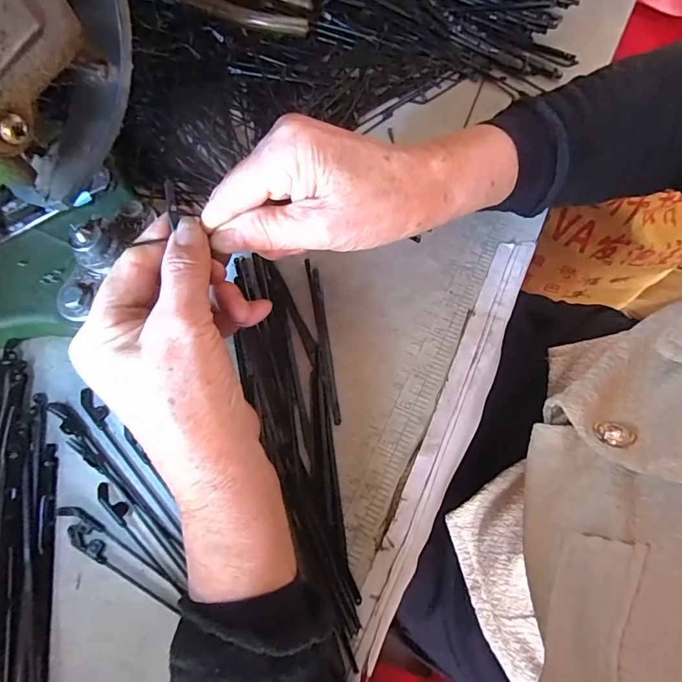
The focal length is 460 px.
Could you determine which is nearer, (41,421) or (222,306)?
(222,306)

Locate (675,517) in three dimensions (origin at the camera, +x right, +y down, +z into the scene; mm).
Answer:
(135, 71, 184)

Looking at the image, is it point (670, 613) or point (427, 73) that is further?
point (427, 73)

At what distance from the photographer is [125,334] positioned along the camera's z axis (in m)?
0.189

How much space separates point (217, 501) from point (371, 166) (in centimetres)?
15.5

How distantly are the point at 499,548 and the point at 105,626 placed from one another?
0.251m

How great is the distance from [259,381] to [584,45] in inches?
13.63

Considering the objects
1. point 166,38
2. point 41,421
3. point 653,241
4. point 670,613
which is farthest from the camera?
point 653,241

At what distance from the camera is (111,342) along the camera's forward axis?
0.612ft

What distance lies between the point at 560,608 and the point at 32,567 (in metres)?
0.269

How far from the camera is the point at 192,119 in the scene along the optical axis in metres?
0.324

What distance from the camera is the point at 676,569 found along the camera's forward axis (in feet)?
0.565

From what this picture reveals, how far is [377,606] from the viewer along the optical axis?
23.2 cm

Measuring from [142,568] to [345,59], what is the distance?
360 mm

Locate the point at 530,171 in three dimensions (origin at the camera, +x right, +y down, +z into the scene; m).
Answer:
(0.103, -0.092, 0.248)

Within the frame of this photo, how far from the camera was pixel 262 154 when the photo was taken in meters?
0.199

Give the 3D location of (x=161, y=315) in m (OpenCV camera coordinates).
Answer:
(-0.074, -0.011, 0.188)

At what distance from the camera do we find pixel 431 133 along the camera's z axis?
332 millimetres

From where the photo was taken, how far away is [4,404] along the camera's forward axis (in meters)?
0.267

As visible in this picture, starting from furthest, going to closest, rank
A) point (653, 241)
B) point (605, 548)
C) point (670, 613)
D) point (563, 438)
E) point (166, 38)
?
1. point (653, 241)
2. point (166, 38)
3. point (563, 438)
4. point (605, 548)
5. point (670, 613)

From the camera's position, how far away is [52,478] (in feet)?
0.853

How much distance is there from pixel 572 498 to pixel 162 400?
204 mm

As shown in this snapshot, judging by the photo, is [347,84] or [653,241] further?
[653,241]
